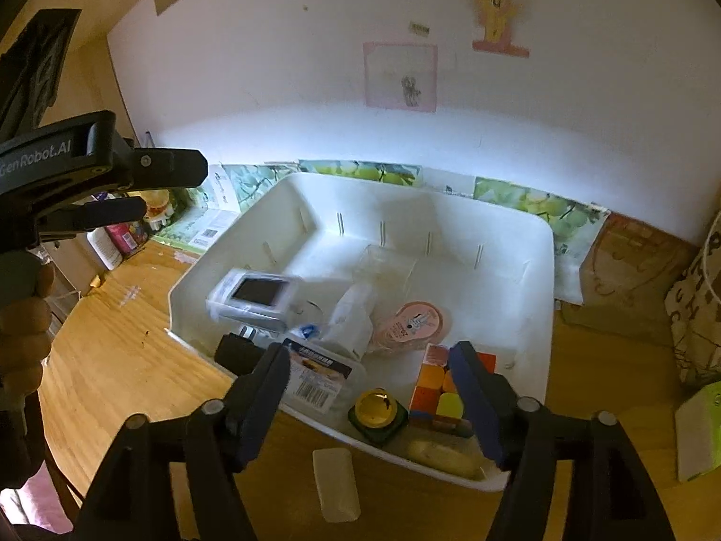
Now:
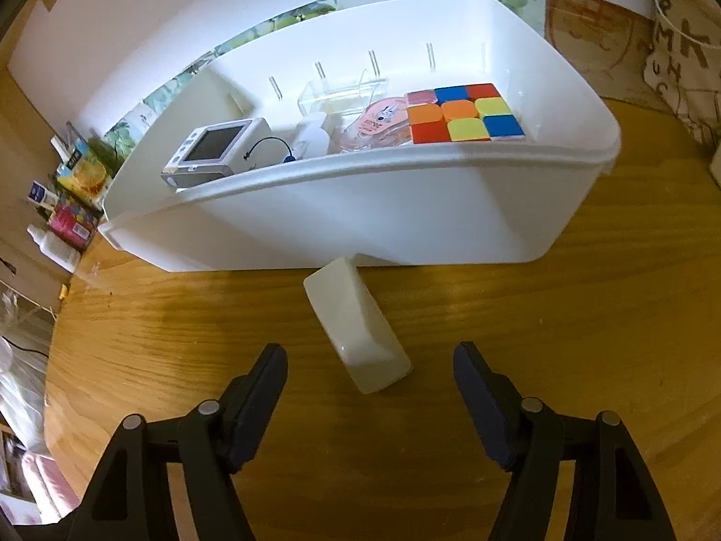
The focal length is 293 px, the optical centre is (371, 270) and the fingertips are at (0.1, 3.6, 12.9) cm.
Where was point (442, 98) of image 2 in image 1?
[450, 362]
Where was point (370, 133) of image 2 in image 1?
[396, 339]
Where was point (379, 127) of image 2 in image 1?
[405, 336]
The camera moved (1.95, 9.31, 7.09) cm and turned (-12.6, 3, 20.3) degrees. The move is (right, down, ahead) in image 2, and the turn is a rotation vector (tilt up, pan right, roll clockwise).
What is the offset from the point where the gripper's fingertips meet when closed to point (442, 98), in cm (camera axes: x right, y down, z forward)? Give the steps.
In image 1: (450, 362)
Lens distortion: too large to triangulate
Estimated depth: about 13.4 cm
Right of the camera: about 3.8 cm
Down from the camera: about -9.2 cm
From the fingertips = (right, down, depth) - fingertips = (3.8, -9.2, 13.4) - (0.1, 3.6, 12.9) = (3.7, -12.8, 0.5) cm
Between the fingers? no
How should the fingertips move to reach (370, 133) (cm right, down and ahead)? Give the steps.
In image 1: (396, 339)
Lens distortion: too large to triangulate
Estimated depth: about 19.2 cm
Right of the camera: about -0.1 cm
Down from the camera: about -9.7 cm
From the fingertips = (right, down, depth) - fingertips = (-0.1, -9.7, 19.2) - (0.1, 3.6, 12.9) = (-0.2, -13.3, 6.3) cm
Between the fingers? no
